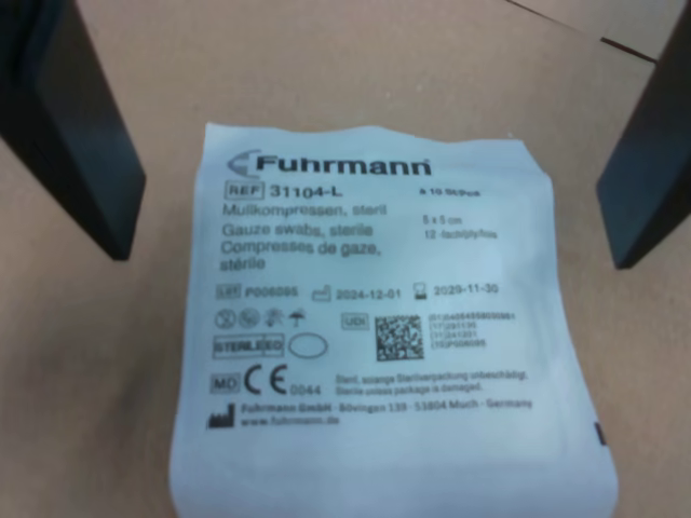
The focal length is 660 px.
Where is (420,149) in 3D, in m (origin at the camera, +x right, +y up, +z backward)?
(0.016, 0.024, -0.145)

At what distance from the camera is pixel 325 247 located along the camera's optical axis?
0.125m

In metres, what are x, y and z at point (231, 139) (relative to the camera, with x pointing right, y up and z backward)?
(-0.025, 0.025, -0.144)

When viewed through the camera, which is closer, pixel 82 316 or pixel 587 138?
pixel 82 316

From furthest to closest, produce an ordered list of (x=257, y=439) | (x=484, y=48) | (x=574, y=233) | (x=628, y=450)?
(x=484, y=48) > (x=574, y=233) > (x=628, y=450) > (x=257, y=439)

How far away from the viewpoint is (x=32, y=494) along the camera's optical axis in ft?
0.410

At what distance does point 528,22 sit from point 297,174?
0.352 feet

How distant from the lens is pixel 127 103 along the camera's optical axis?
17.3 cm

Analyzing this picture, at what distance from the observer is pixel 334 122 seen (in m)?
0.176

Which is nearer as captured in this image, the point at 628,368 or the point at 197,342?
the point at 197,342

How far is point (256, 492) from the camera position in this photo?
0.106 meters

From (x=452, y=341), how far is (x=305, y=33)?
0.366 ft

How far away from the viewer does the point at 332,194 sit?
0.131 meters

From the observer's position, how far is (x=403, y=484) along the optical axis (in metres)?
0.107

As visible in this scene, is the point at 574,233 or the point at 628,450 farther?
the point at 574,233

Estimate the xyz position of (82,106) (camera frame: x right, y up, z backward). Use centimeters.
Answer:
(-3.7, 2.1, -9.5)

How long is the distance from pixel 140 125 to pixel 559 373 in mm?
117

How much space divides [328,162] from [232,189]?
0.021 metres

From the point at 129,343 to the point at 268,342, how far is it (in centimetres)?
4.1

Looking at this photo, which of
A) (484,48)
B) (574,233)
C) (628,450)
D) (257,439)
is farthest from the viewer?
(484,48)

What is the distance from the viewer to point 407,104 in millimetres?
181

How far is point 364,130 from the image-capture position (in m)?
0.149

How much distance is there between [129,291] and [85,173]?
0.178ft
